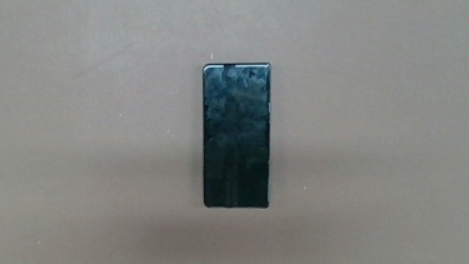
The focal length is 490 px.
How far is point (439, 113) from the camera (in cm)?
51.6
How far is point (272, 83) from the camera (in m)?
0.521
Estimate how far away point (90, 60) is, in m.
0.527
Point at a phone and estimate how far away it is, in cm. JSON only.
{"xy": [237, 135], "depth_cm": 52.3}
